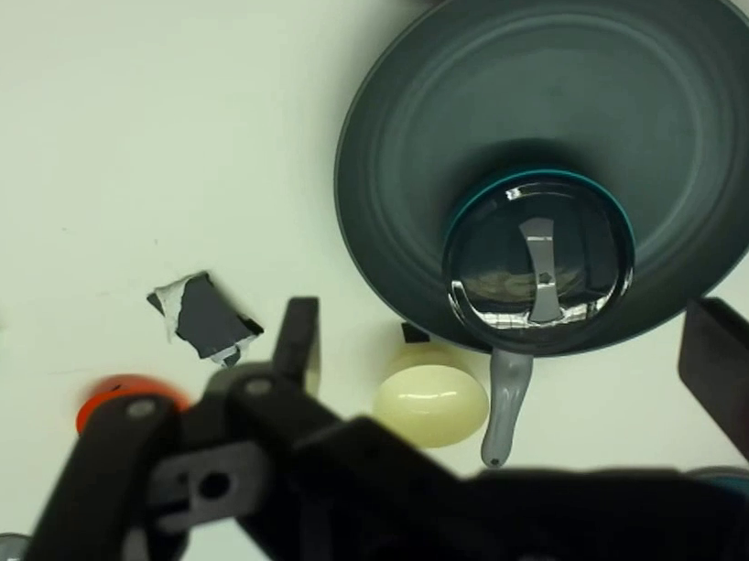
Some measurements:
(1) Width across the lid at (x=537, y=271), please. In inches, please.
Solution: 4.5 inches
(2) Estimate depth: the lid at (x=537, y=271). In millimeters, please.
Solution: 390 millimeters
